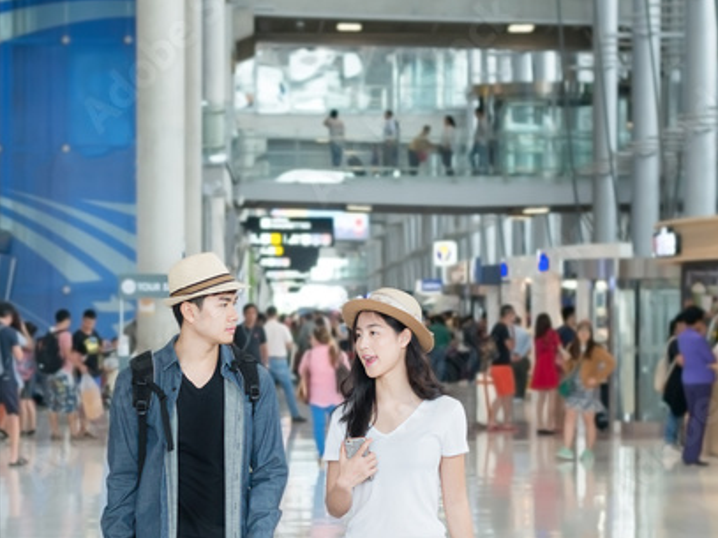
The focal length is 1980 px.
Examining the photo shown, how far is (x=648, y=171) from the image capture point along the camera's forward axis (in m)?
36.5

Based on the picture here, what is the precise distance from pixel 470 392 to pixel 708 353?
1215 cm

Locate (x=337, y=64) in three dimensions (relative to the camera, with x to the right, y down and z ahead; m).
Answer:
(-0.62, -5.85, 57.14)

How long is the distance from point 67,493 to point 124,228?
1650 centimetres

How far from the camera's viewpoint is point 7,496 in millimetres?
15845

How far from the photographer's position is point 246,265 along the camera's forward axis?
209ft

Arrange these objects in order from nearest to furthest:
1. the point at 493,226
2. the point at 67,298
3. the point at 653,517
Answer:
the point at 653,517 → the point at 67,298 → the point at 493,226

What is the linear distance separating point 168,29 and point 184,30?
213 cm

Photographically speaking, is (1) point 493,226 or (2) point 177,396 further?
(1) point 493,226

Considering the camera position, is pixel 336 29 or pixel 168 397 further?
pixel 336 29

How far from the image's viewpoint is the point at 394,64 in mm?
55712

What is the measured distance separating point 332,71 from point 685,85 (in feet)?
84.6

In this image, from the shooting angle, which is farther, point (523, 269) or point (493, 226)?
point (493, 226)

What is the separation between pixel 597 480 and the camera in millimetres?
17803

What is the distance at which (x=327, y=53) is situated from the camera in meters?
57.9

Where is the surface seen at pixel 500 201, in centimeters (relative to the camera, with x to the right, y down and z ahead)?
(317, -150, 4477)

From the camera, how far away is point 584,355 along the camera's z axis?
1970cm

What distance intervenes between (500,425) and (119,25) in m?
10.6

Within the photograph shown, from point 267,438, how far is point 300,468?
1428cm

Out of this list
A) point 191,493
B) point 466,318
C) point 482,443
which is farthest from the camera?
point 466,318

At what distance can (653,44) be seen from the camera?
124 feet

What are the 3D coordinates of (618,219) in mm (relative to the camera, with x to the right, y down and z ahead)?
(5519, -1042, 42477)

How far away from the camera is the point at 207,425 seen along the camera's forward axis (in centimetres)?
506
